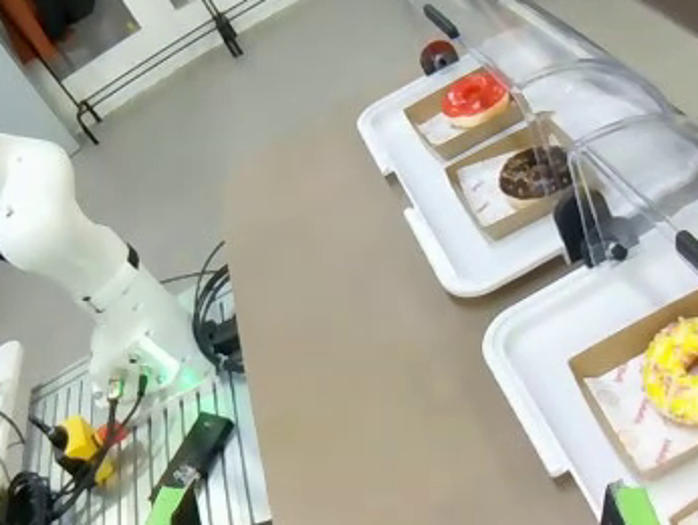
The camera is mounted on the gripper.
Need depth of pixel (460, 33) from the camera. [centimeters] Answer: Looks like 75.7cm.
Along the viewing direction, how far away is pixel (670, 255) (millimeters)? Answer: Roughly 645mm from the viewpoint.
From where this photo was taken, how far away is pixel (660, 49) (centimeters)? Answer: It's 238.8cm away.
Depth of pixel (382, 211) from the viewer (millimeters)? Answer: The depth is 914mm.
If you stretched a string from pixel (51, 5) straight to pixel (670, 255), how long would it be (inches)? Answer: That's roughly 159.2in.
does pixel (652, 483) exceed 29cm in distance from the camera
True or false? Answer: True
